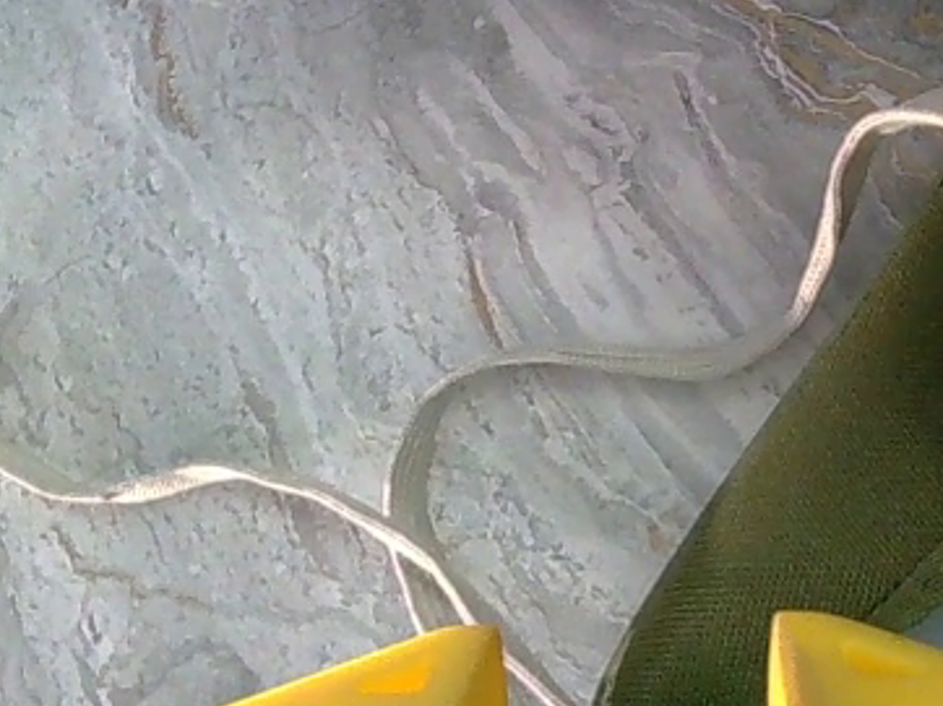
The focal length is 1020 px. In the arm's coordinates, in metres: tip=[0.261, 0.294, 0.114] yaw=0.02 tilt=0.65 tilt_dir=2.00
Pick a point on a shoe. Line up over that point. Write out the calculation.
Shoe: at (910, 436)
Spot straight below the gripper: (748, 581)
Error right in the picture ≈ 0.023 m
Error up in the picture ≈ 0.021 m
Picture right, in the arm's axes = (cos(yaw), sin(yaw)) = (cos(0.02), sin(0.02)) = (1.000, 0.020)
Picture up, in the arm's axes = (-sin(yaw), cos(yaw)) = (-0.020, 1.000)
Move = error right * picture right + error up * picture up = 0.023 * (1.000, 0.020) + 0.021 * (-0.020, 1.000) = (0.023, 0.021) m
Goal = tip + move = (0.261, 0.294) + (0.023, 0.021) = (0.284, 0.315) m
Distance to move = sqrt(0.023^2 + 0.021^2) = 0.031 m
Lined up before the move (within 0.02 m)? 0.031 >= 0.02, so no
